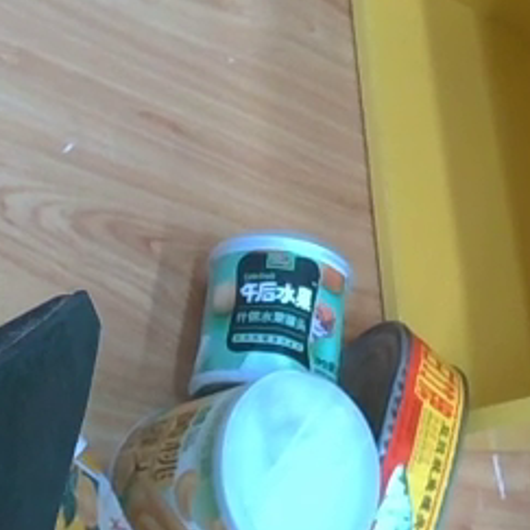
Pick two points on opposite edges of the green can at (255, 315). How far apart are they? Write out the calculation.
True size ≈ 6.0 cm
Endpoints: (206, 309), (340, 327)
Size in pixels = sqrt((340 - 206)^2 + (327 - 309)^2) = 135 px
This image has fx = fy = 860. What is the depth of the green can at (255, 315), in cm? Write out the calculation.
Distance = focal length * true size / size in pixels = 860 * 6.0 / 135 = 38.2 cm
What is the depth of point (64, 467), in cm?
13.4
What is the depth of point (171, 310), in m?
0.401
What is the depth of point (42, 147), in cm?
38.3
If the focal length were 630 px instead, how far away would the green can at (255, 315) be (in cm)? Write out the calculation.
Distance = focal length * true size / size in pixels = 630 * 6.0 / 135 = 28.0 cm
